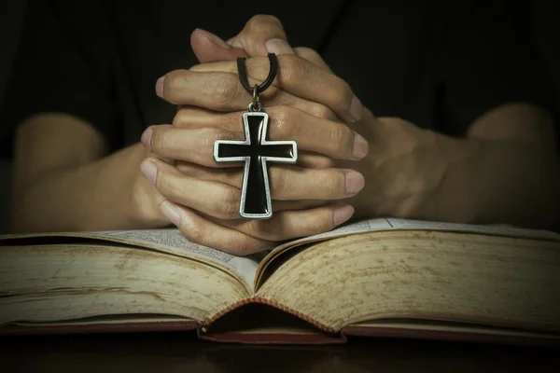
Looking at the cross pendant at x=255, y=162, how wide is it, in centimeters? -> ~4.2 cm.
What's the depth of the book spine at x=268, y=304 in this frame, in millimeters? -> ~399 mm.
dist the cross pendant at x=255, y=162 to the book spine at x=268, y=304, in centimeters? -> ~7.5 cm.
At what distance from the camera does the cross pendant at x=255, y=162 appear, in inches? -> ~16.5 in.
